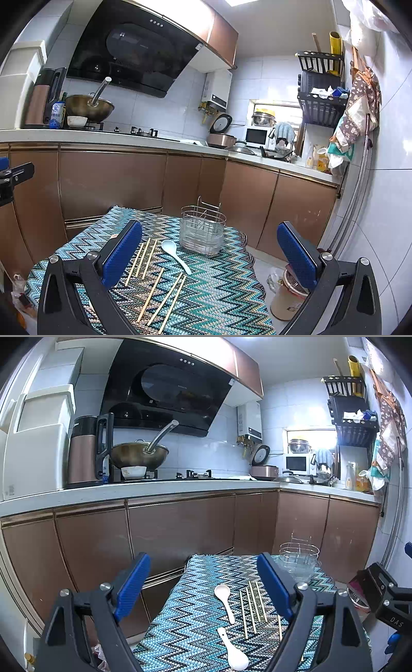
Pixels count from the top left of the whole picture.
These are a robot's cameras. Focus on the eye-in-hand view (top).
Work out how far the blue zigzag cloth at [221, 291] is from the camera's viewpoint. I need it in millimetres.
324mm.
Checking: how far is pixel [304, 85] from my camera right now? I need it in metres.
0.935m.
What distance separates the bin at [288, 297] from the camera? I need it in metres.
0.544m.
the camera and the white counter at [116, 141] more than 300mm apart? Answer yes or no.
Yes.
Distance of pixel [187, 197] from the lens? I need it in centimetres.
104.5cm.
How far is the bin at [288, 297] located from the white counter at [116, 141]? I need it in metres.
1.085m.
